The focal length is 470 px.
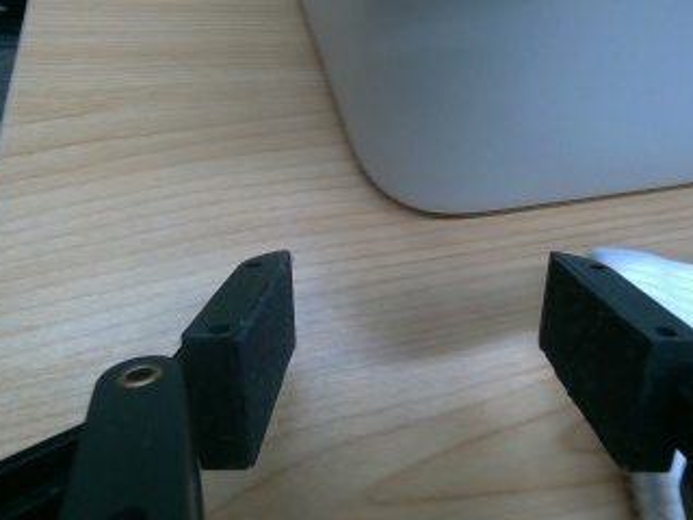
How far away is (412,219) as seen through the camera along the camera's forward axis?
0.729 feet

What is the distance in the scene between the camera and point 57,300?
0.174 meters

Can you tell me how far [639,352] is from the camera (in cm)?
7.5

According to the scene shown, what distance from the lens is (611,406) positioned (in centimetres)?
8.2

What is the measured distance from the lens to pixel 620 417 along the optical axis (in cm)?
8.0

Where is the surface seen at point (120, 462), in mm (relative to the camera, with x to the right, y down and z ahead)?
(-27, 24, 57)

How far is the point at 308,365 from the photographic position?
0.578ft

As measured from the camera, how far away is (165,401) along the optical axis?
0.219 feet

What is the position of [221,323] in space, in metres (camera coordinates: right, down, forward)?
(-0.021, 0.011, 0.080)

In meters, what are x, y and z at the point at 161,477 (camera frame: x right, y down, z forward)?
(-0.021, 0.025, 0.055)

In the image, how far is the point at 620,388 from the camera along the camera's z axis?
8.0cm

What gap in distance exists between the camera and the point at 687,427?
2.81 inches
